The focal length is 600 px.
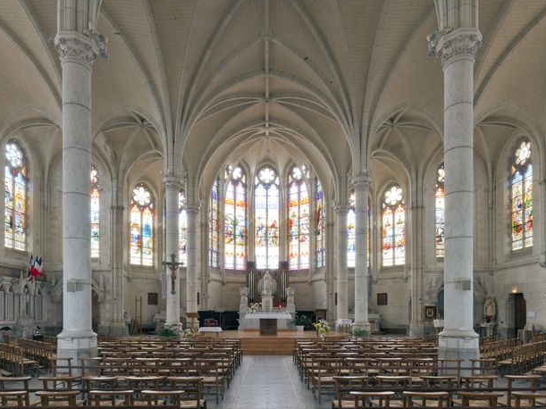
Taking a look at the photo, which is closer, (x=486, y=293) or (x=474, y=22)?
(x=474, y=22)

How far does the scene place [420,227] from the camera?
138 feet

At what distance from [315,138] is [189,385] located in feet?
94.2

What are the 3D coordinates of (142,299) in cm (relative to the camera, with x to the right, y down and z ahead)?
(-964, 703, 4433)

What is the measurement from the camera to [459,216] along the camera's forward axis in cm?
1586

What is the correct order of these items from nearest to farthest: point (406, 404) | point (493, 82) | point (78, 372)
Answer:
point (406, 404), point (78, 372), point (493, 82)

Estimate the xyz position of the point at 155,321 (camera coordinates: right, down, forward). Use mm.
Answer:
(-8623, 8522, 43875)

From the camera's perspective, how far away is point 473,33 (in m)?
16.0

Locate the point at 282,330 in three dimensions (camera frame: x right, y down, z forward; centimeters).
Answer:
(66, 860, 4097)

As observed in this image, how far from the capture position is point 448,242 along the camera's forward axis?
16.1m

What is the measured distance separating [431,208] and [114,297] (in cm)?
2267

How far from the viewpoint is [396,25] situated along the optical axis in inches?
1062

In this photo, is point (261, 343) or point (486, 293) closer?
point (261, 343)

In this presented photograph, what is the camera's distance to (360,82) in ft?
98.5

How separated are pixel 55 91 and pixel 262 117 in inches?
666

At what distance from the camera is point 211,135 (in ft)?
132

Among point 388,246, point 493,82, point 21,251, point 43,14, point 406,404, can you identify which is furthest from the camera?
point 388,246

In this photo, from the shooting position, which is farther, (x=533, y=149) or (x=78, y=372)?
(x=533, y=149)

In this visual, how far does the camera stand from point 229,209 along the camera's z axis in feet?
167

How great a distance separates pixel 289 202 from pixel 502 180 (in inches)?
753

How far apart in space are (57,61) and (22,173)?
13.2m

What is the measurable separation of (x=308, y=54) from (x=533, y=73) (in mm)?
10819

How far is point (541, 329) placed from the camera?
3113 cm
